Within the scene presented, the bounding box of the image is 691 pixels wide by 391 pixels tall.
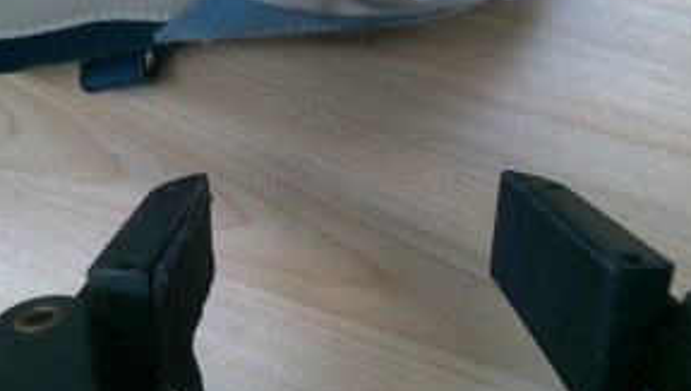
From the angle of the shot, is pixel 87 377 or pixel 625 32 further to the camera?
pixel 625 32

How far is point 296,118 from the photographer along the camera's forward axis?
0.144 meters

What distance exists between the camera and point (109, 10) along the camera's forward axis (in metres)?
0.101

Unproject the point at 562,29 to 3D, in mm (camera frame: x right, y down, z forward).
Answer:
(58, -45, 142)

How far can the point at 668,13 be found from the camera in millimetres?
141

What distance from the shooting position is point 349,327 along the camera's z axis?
0.454 ft

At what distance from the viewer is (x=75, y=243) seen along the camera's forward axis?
0.474 ft

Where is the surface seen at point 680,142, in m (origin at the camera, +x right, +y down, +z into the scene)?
(0.085, -0.014, 0.138)

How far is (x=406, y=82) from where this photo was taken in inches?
5.62

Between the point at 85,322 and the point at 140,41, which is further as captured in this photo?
the point at 140,41

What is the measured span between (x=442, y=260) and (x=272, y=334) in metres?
0.049

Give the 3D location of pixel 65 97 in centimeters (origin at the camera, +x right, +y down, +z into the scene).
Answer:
(-8.3, -2.9, 14.8)

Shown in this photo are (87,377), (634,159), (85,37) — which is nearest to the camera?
(87,377)

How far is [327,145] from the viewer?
0.468ft

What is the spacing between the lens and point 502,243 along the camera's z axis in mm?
100

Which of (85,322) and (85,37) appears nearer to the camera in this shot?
(85,322)

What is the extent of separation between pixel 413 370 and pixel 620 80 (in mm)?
93

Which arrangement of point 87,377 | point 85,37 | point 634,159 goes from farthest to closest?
point 634,159
point 85,37
point 87,377

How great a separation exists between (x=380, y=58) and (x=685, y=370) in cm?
10.2

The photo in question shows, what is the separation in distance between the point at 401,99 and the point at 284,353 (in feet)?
0.246

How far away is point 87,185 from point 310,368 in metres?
0.081

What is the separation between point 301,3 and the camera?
89 millimetres

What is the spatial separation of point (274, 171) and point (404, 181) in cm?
3.5
